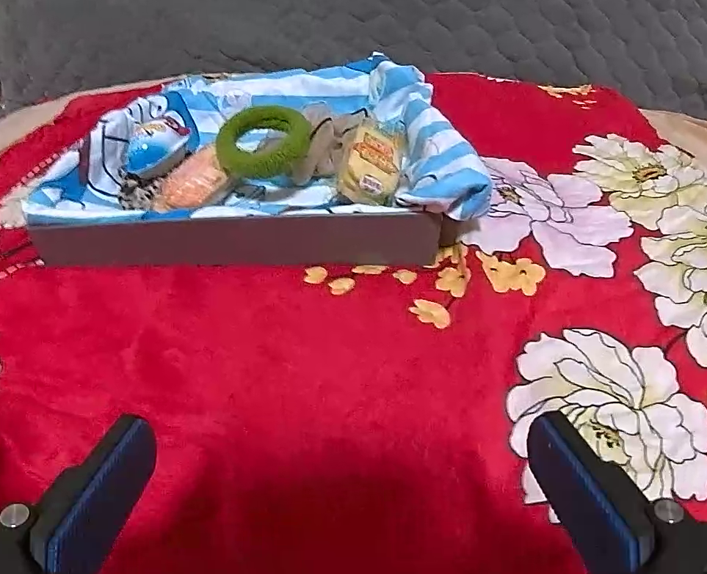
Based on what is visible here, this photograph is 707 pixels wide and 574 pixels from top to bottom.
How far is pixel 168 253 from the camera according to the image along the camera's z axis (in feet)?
0.927

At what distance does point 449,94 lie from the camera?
1.601 feet

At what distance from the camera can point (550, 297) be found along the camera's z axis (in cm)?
23.2

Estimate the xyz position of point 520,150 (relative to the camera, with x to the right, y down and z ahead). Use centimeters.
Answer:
(15.5, -12.6, 38.3)

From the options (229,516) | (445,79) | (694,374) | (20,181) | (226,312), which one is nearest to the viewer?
(229,516)

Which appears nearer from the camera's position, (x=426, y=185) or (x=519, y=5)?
(x=426, y=185)

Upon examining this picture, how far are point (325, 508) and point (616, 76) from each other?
77.4cm

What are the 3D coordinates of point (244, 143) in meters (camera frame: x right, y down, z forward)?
(-0.089, -0.118, 0.350)

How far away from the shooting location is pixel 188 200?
0.300 meters

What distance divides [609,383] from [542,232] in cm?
11.8

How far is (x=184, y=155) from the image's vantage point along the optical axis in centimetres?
35.4

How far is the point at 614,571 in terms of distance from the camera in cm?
6.1

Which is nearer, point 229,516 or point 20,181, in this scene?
point 229,516

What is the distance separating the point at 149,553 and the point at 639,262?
0.316 m

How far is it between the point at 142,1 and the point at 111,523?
781 mm

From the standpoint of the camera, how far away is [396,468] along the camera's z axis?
0.176 meters

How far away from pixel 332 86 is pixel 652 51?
59.0cm

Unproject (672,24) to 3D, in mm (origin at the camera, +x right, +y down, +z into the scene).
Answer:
(557, -454, 535)

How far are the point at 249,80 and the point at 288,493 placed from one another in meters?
0.415

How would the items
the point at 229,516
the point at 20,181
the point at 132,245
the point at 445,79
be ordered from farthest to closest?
the point at 445,79 > the point at 20,181 > the point at 132,245 > the point at 229,516

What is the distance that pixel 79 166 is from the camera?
13.01 inches

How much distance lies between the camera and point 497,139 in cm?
40.1

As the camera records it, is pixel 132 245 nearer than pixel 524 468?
No
